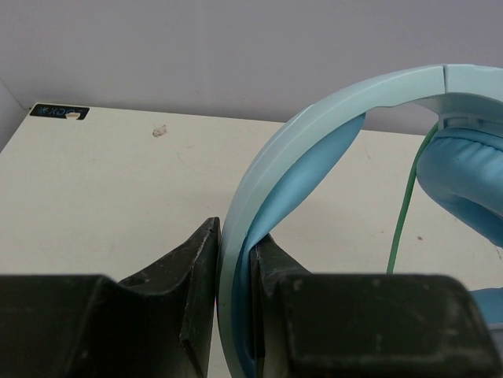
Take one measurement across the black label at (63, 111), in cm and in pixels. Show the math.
Actual size ≈ 11.3 cm
Opposite edges: (32, 109), (87, 114)
Size in the image = sqrt((87 - 32)^2 + (114 - 109)^2) = 55 px
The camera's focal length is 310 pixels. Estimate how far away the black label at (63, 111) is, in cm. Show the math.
Depth = focal length * actual size / size in the image = 310 * 11.3 / 55 = 63.7 cm
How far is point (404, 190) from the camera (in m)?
0.50
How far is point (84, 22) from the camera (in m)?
0.47
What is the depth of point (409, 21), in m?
0.42
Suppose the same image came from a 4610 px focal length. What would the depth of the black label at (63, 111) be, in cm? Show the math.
Depth = focal length * actual size / size in the image = 4610 * 11.3 / 55 = 947.1 cm
